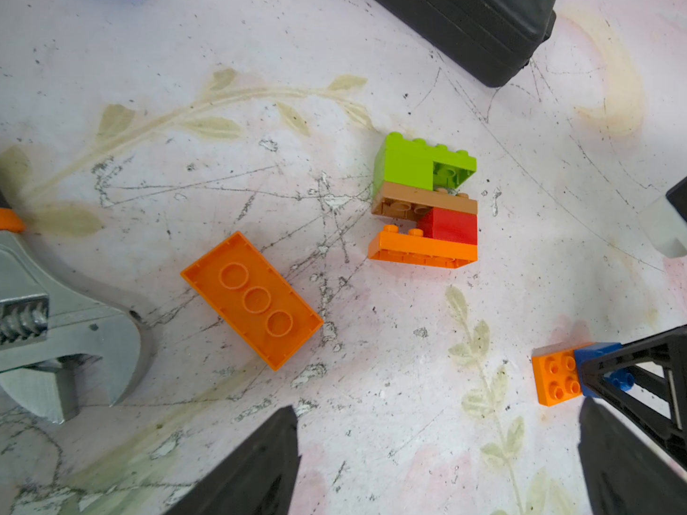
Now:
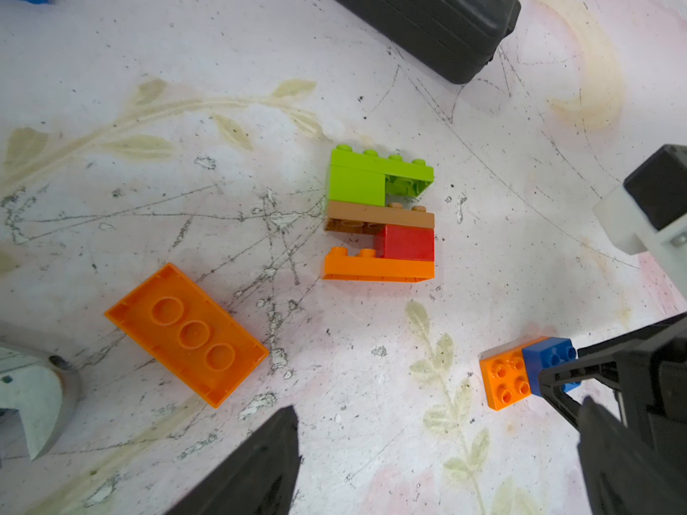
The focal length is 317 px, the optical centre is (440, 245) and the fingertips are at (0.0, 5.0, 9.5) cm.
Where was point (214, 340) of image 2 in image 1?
[274, 307]
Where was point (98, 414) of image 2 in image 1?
[166, 370]
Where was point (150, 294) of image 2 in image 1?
[220, 259]
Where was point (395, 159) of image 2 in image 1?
[441, 148]
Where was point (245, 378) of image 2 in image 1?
[301, 345]
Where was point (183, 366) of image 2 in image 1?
[247, 329]
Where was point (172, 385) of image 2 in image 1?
[233, 348]
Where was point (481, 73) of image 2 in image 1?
[515, 78]
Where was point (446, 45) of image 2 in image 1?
[486, 48]
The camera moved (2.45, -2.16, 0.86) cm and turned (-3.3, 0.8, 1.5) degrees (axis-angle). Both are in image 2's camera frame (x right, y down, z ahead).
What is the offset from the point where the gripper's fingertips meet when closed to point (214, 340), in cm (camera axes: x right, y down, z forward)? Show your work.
Match in image 1: (274, 307)
Lens distortion: small
With the camera's turn undone = (274, 307) rotated by (3.3, -0.8, -1.5) degrees = (271, 293)
Disparity in x = 271 - 214 = 57 px
Pixels from centre = 271 - 440 = -169 px
Depth = (focal length × move right - pixels from centre × move ahead) / disparity = (317 × 2.45 - (-169) × 0.86) / 57 = (776.65 - (-145.34)) / 57 = 921.99 / 57 = 16.2 cm
Right of the camera ≈ -11.5 cm
Down from the camera ≈ 4.5 cm
From the fingertips = (right, down, depth) - fingertips = (-11.5, 4.5, 16.2) - (0.0, 5.0, 9.5) = (-11.5, -0.5, 6.7) cm
Between the fingers? no
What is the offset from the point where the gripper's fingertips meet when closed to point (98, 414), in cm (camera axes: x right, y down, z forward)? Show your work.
Match in image 1: (166, 370)
Lens distortion: small
With the camera's turn undone = (166, 370) rotated by (3.3, -0.8, -1.5) degrees = (167, 358)
Disparity in x = 167 - 98 = 69 px
Pixels from centre = 167 - 440 = -273 px
Depth = (focal length × move right - pixels from centre × move ahead) / disparity = (317 × 2.45 - (-273) × 0.86) / 69 = (776.65 - (-234.78)) / 69 = 1011.43 / 69 = 14.7 cm
Right of the camera ≈ -15.9 cm
Down from the camera ≈ 7.3 cm
From the fingertips = (right, down, depth) - fingertips = (-15.9, 7.3, 14.7) - (0.0, 5.0, 9.5) = (-15.9, 2.3, 5.2) cm
Between the fingers? no
